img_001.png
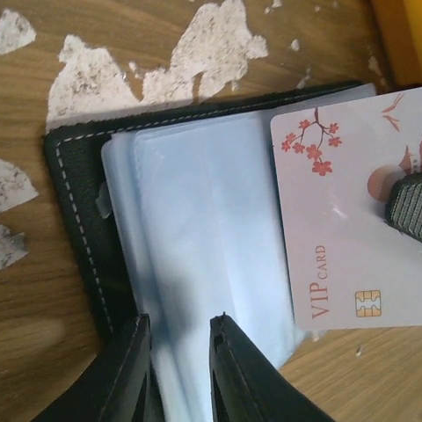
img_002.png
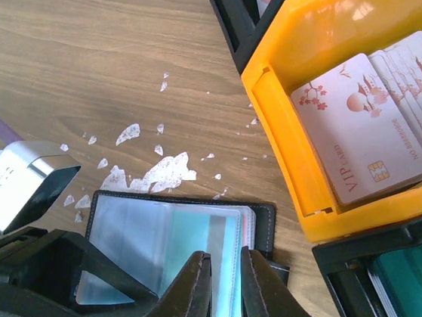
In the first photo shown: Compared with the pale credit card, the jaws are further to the left in the image.
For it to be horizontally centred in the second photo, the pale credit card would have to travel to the left.
